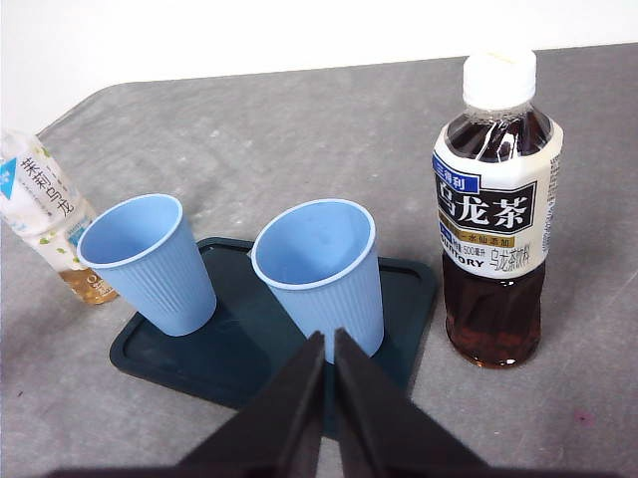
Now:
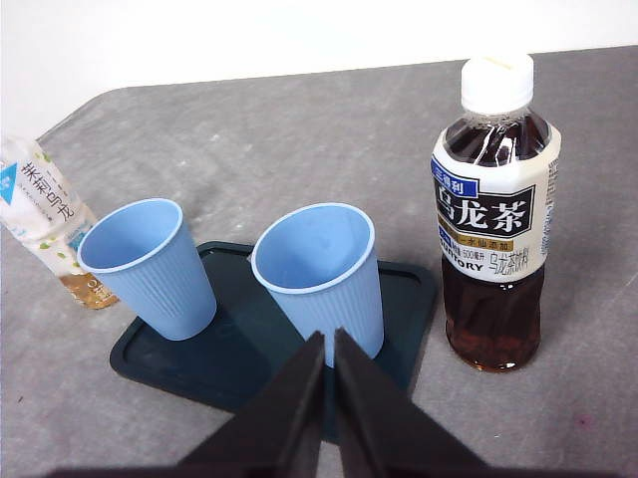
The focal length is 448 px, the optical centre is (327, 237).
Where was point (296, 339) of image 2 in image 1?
[296, 335]
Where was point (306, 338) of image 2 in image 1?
[306, 335]
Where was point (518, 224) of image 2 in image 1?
[520, 220]
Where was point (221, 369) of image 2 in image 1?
[221, 365]
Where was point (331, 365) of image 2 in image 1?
[331, 362]
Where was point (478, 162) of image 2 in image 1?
[480, 158]
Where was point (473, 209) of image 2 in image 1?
[474, 205]
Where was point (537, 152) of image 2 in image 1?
[539, 148]
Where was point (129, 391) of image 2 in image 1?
[128, 387]
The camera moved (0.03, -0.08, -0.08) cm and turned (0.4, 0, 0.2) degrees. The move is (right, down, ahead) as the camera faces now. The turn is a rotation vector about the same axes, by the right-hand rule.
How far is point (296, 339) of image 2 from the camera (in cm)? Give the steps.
In image 1: (296, 335)
Lens distortion: small
Corrected for the turn = (296, 335) rotated by (-0.4, 0, -0.2) degrees = (296, 338)
Parallax in y = 338 − 339 = -1 px, too small to triangulate
Depth ≈ 37.3 cm
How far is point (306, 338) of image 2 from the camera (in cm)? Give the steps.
In image 1: (306, 335)
Lens distortion: small
Corrected for the turn = (306, 335) rotated by (-0.4, 0, -0.2) degrees = (306, 338)
Parallax in x = 306 − 306 = 0 px, too small to triangulate
Depth ≈ 31.6 cm
